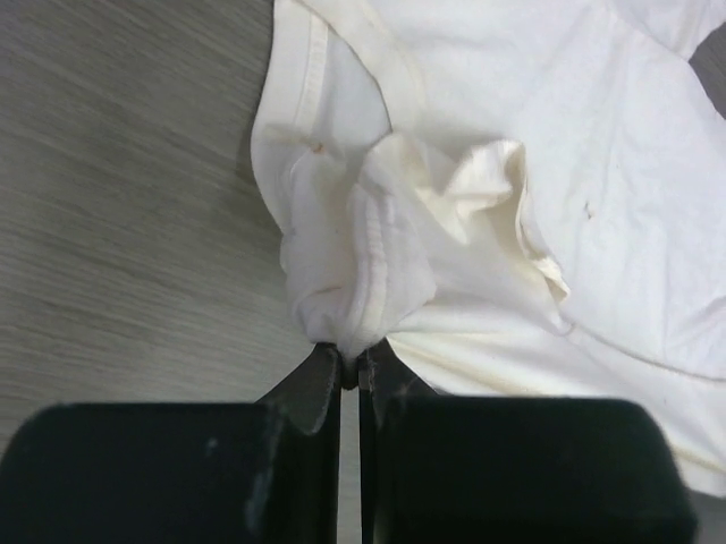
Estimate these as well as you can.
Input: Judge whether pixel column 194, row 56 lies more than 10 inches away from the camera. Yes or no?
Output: No.
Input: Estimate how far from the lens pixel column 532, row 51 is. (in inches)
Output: 11.4
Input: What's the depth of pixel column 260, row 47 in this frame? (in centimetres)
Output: 22.2
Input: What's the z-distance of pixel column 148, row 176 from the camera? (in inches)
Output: 8.2
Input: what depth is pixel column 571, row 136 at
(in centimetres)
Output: 31.7
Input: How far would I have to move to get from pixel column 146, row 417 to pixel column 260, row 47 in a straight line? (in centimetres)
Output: 22.9
